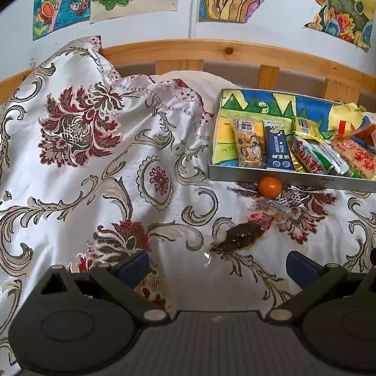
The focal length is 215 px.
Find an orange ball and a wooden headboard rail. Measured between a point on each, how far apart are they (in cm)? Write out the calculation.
Orange ball: pixel (270, 187), depth ~ 28.5 cm
Wooden headboard rail: pixel (245, 55), depth ~ 41.0 cm
Offset across the image ~ 31.9 cm
Depth offset = 41.0 - 28.5 = 12.5 cm
Straight-line distance = sqrt(offset across the image**2 + depth offset**2) = sqrt(31.9**2 + 12.5**2) = 34.3 cm
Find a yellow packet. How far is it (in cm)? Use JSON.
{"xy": [306, 127], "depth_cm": 35.5}
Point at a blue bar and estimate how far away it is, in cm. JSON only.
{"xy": [278, 148], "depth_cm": 32.5}
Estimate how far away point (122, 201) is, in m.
0.204
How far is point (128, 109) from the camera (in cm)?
30.8
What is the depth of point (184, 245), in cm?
21.8
